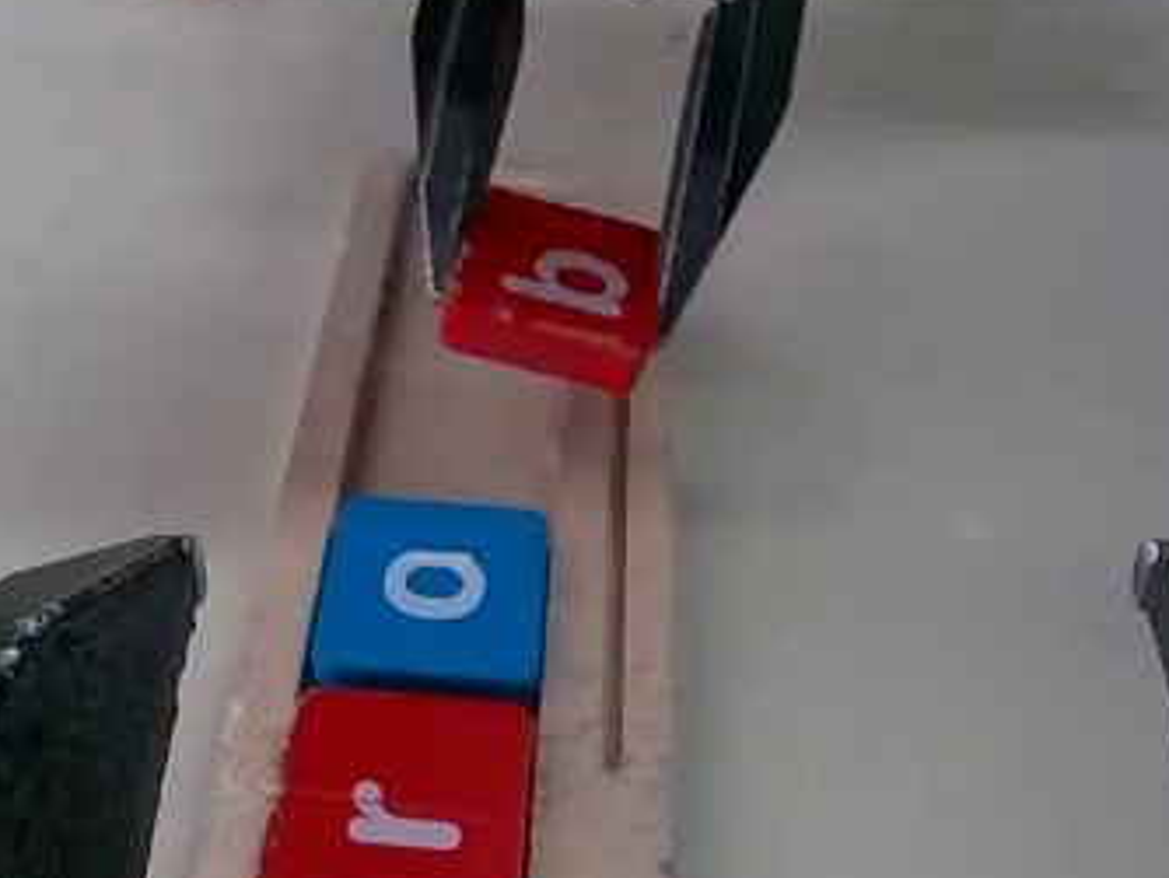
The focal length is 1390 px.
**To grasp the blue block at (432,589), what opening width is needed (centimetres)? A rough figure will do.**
Best guess: 3 centimetres.

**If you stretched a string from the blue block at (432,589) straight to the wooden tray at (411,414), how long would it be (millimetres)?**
approx 40 millimetres

